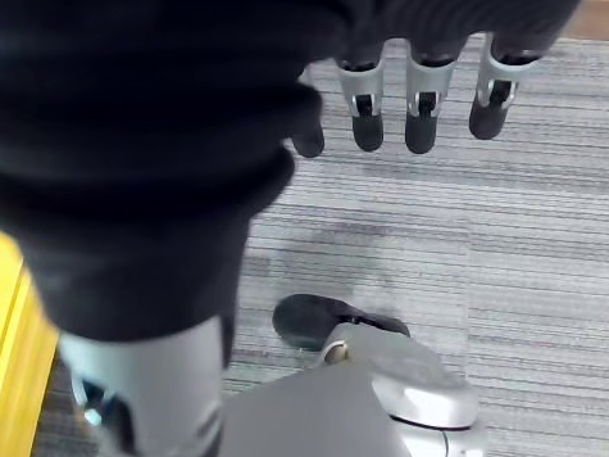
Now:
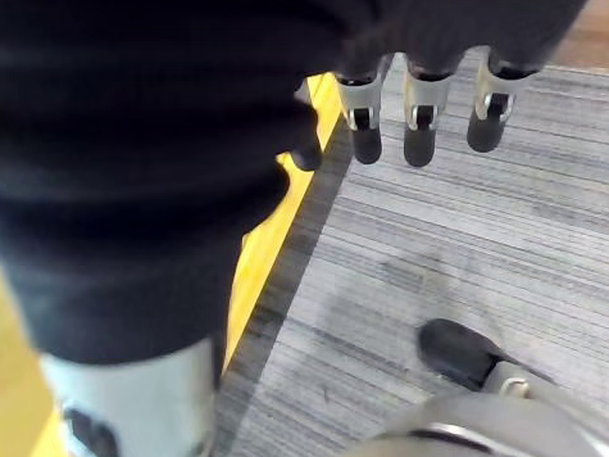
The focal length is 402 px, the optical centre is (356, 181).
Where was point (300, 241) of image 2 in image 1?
hidden
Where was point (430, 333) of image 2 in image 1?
[282, 310]
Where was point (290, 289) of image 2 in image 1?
hidden
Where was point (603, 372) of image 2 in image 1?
[439, 302]
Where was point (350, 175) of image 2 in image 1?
hidden
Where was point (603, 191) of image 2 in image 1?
hidden
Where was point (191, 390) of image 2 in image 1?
on the gripper
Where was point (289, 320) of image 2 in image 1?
hidden
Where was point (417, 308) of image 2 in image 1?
[270, 290]
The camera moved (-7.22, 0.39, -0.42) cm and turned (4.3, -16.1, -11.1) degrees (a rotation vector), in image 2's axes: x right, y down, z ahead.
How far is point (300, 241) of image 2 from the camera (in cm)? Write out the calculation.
Same point in image 1: hidden, so can't triangulate
Estimated depth ~ 60.6 cm
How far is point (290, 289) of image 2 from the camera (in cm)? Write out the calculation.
Same point in image 1: hidden, so can't triangulate
Estimated depth ~ 58.6 cm
